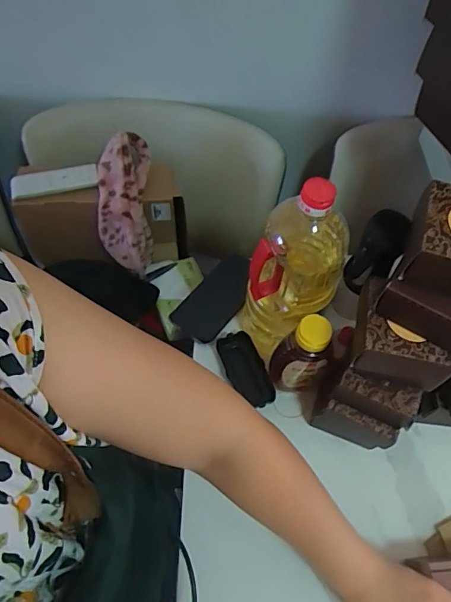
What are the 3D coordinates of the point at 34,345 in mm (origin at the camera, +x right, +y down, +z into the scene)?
(-111, 26, 267)

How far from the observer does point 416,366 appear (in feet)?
1.453

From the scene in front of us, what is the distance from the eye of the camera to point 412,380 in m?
0.472

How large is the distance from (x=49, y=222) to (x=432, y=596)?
72.1 cm

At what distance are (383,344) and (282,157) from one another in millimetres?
473

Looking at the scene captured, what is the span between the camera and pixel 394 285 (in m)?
0.421

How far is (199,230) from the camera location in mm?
949

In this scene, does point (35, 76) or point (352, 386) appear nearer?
point (352, 386)

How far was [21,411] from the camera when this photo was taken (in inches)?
10.05

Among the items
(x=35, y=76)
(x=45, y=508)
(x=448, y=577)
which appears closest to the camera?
(x=45, y=508)

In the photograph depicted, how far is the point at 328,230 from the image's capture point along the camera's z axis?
0.514 meters

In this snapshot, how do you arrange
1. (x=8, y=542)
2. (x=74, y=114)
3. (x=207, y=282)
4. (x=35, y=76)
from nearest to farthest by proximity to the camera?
(x=8, y=542) → (x=207, y=282) → (x=74, y=114) → (x=35, y=76)

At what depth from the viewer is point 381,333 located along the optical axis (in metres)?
0.439

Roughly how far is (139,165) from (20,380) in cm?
53.6

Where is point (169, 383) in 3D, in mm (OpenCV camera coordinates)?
(-43, 63, 351)

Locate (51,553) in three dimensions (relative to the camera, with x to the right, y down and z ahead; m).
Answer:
(-0.106, 0.153, 0.280)

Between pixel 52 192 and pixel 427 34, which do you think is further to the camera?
pixel 52 192

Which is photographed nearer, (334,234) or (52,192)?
(334,234)

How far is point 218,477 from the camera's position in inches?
16.05

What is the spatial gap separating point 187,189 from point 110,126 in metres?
0.179

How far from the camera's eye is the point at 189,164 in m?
0.862

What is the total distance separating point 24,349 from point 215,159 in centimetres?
66.0

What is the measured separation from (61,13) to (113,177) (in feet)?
0.858
